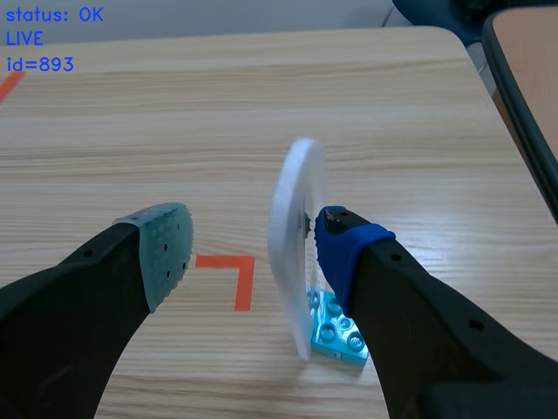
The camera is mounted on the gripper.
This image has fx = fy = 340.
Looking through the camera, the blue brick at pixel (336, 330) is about 208 millimeters away.
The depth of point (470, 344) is 66 millimeters.
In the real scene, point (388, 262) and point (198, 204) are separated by 215 millimeters, point to point.
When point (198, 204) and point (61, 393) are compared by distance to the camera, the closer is point (61, 393).
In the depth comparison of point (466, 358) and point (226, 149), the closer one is point (466, 358).
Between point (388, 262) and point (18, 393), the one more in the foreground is point (18, 393).
